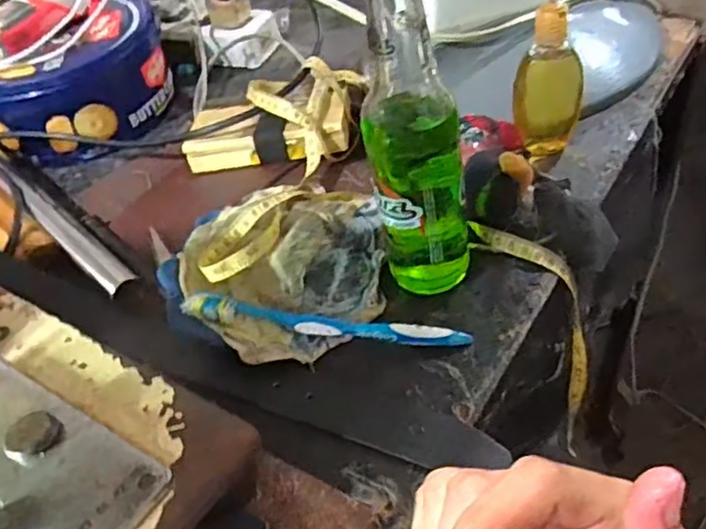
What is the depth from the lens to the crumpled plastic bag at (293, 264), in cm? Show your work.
Edge pixels: (175, 256), (384, 256)
Real span across the line of sight ≈ 14.5 cm
Apparent span = 384 − 175 = 209 px
Focal length ≈ 630 px
Distance = focal length × real span ÷ apparent span = 630 × 14.5 ÷ 209 = 43.7 cm
